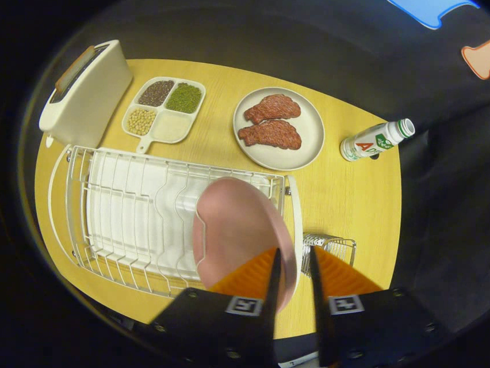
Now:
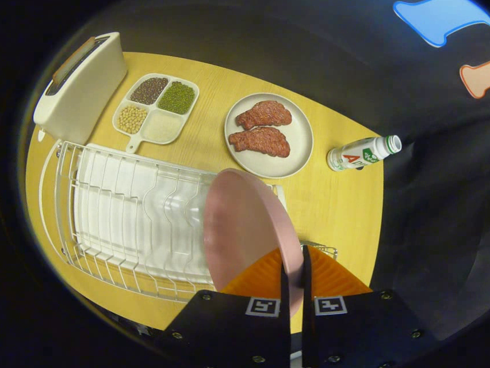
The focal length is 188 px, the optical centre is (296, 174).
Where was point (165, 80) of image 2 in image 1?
[171, 83]
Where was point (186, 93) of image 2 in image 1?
[193, 93]
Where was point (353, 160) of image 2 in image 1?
[367, 147]
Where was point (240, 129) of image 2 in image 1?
[249, 123]
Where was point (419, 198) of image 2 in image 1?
[438, 187]
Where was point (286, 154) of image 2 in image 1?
[297, 146]
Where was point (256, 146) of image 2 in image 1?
[267, 139]
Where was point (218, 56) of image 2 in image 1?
[220, 56]
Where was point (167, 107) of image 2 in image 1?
[175, 108]
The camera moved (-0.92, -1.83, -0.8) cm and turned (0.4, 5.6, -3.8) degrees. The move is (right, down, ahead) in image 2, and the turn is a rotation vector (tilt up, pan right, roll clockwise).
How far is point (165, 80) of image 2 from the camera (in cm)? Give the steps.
Match in image 1: (171, 83)
Lens distortion: too large to triangulate
Depth ~ 27.9 cm
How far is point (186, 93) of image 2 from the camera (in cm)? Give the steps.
Match in image 1: (193, 93)
Lens distortion: too large to triangulate
Depth ~ 30.7 cm
